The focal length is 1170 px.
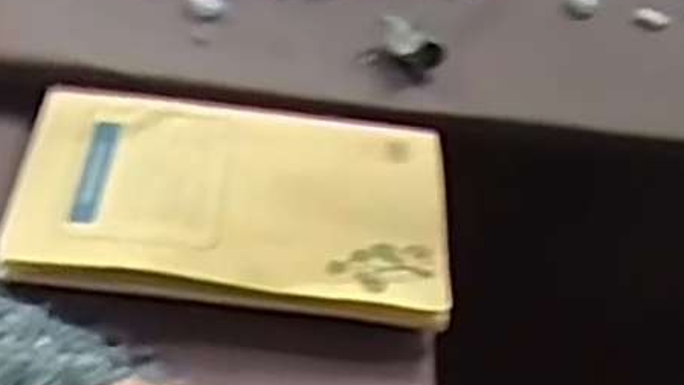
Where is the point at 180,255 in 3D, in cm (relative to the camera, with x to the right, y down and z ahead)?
(-7.4, 2.9, 53.6)

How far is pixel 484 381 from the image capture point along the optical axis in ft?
2.434

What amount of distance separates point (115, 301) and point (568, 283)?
0.283 metres

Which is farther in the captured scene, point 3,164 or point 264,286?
point 3,164

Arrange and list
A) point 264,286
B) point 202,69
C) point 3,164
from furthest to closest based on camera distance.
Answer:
point 202,69 > point 3,164 > point 264,286

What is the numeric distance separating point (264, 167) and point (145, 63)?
0.146 m

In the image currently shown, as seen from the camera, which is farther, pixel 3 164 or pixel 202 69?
pixel 202 69

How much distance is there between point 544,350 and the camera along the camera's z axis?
2.391ft

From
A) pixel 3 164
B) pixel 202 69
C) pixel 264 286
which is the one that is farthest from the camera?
pixel 202 69

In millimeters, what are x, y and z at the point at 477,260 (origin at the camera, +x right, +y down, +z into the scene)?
(76, 39, 678)

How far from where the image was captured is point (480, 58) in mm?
694

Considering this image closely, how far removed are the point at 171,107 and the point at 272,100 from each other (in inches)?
2.18

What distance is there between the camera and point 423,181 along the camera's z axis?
611mm

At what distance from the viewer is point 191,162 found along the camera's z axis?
0.597 m

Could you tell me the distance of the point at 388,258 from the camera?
56.5 centimetres

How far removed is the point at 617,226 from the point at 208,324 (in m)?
0.253

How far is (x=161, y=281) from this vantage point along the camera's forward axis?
0.532 metres

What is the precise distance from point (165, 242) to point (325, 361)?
0.092 metres

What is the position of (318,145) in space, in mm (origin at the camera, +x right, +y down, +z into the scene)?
(-13, -25, 628)

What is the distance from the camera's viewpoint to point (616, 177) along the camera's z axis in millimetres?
658

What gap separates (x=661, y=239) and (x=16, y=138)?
1.196ft

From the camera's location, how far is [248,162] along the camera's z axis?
60.0 cm
